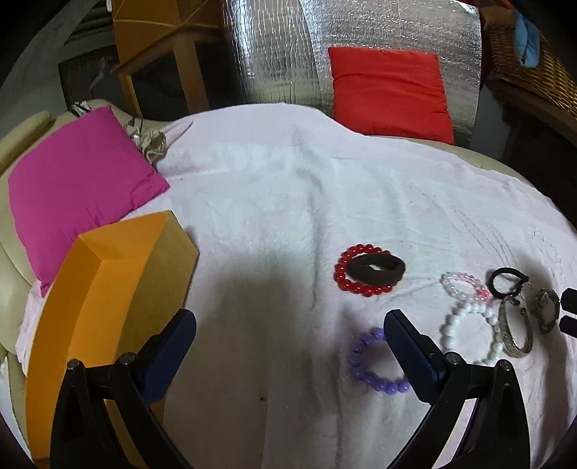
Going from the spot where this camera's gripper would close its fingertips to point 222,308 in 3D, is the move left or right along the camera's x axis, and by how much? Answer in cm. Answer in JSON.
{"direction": "left", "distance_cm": 5.9}

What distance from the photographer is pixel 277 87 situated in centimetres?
73.3

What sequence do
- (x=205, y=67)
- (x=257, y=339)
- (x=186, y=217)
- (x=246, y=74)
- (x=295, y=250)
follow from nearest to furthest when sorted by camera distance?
(x=257, y=339)
(x=295, y=250)
(x=186, y=217)
(x=205, y=67)
(x=246, y=74)

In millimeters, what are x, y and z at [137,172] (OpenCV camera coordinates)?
(-315, -157, 366)

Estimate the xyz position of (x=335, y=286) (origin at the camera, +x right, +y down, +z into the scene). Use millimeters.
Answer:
(40, 33, 183)

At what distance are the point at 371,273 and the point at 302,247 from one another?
77mm

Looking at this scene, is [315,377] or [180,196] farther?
[180,196]

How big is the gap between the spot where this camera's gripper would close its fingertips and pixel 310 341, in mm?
47

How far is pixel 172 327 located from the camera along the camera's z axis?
0.280 feet

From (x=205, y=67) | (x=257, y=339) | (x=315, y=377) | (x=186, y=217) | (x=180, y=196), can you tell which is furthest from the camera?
(x=205, y=67)

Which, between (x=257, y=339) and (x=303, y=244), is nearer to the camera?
(x=257, y=339)

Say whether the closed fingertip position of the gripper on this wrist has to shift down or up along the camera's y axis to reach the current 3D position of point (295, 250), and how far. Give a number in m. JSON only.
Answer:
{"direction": "up", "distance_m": 0.032}

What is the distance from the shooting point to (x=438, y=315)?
0.146 meters

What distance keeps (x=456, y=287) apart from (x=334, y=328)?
122mm

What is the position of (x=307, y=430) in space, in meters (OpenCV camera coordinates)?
(0.012, 0.122, 0.110)

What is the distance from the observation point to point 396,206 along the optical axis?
0.821 ft

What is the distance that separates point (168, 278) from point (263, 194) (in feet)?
0.619

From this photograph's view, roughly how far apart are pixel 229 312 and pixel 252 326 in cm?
2.5

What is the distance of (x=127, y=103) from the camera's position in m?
0.626

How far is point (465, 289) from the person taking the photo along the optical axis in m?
0.155

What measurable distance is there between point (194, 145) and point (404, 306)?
0.520 metres

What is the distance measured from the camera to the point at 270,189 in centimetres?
31.8

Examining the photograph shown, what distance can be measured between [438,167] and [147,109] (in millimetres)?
1063

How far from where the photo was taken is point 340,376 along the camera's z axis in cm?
13.3

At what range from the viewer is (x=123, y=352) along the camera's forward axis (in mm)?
104

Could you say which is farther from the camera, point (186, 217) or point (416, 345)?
point (186, 217)

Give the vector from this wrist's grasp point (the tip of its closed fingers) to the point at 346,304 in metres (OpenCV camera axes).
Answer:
(0.047, 0.011, 0.040)
